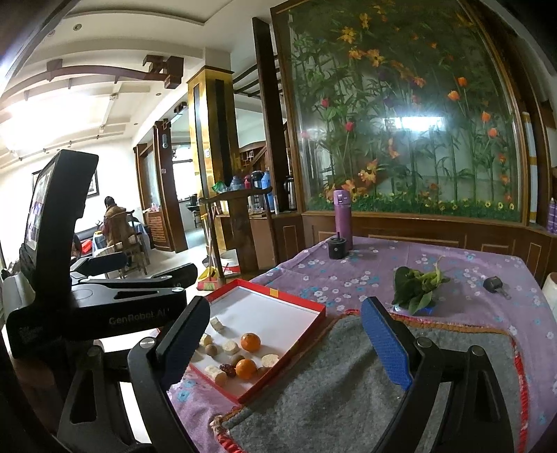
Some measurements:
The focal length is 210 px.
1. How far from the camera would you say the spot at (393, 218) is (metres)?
1.31
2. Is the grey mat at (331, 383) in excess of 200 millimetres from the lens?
Yes
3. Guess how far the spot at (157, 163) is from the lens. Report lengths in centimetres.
328
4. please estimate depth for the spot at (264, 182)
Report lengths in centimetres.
194
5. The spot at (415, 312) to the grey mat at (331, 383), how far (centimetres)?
23
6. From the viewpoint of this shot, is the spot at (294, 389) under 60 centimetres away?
Yes
